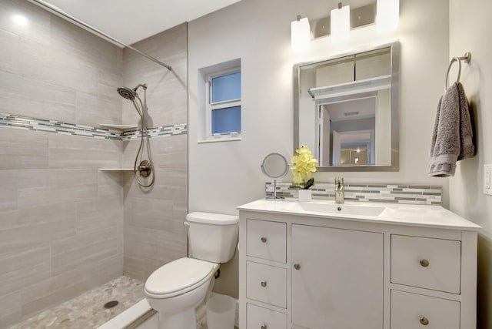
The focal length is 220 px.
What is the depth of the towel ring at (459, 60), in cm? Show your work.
Edge pixels: (467, 52), (444, 91)
Physical size: about 20.3 cm
Size in the image = sqrt((467 - 444)^2 + (91 - 52)^2) = 45 px
Distance = focal length * physical size / size in the image = 220 * 20.3 / 45 = 99.2 cm
